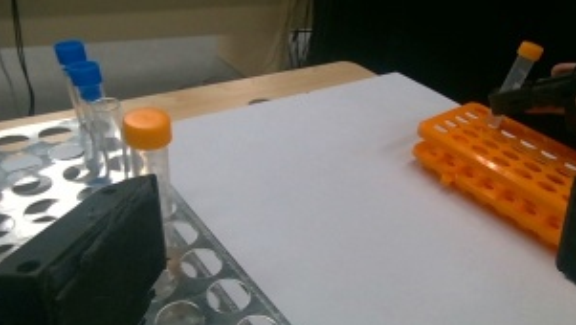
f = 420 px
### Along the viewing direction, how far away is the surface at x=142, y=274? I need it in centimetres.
~8.5 centimetres.

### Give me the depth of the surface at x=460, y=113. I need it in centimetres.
~45.3 centimetres.

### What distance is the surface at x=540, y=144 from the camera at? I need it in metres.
~0.417 metres.

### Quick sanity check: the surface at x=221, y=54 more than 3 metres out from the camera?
Nope.

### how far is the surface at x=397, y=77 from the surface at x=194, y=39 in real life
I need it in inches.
~81.0 inches.

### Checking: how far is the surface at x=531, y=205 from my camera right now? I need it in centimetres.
~35.9 centimetres.

